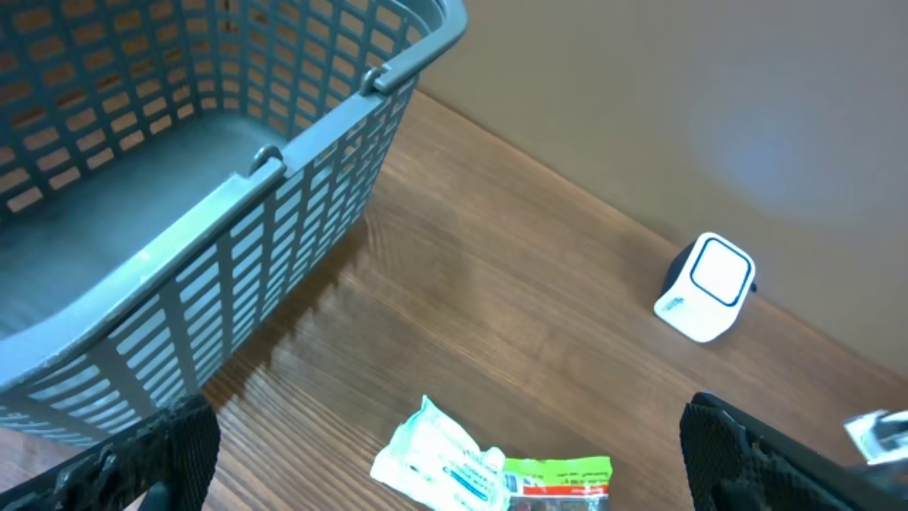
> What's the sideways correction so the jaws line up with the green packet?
right: 9.3 centimeters
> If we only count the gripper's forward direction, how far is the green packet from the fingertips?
about 21.8 centimeters
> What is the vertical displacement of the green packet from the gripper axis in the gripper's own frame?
down: 30.6 centimeters
